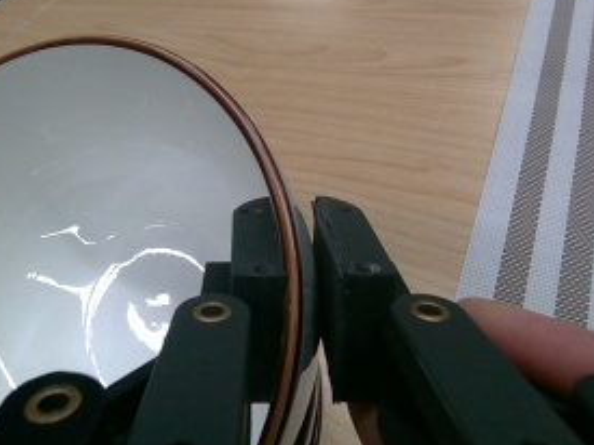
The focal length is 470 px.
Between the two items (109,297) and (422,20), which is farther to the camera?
(422,20)

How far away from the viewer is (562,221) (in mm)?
223

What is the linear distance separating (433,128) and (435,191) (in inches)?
1.80

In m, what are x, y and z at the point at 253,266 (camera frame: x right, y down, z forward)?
(-0.007, 0.007, 0.079)

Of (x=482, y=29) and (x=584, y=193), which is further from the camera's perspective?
(x=482, y=29)

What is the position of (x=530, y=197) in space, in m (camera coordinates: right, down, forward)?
(0.110, -0.012, 0.232)

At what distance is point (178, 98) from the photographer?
137 mm

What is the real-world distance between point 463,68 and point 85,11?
1.120 feet

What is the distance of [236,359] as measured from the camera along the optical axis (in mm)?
61

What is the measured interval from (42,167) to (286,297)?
0.133m

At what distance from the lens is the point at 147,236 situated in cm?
17.9

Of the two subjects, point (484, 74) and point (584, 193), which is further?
point (484, 74)

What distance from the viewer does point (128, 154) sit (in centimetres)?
16.7

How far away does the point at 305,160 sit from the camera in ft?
0.878

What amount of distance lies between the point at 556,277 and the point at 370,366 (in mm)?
160

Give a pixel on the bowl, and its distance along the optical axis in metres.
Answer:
(48, 264), 0.178 metres

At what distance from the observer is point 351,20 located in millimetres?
344

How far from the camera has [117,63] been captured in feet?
0.448
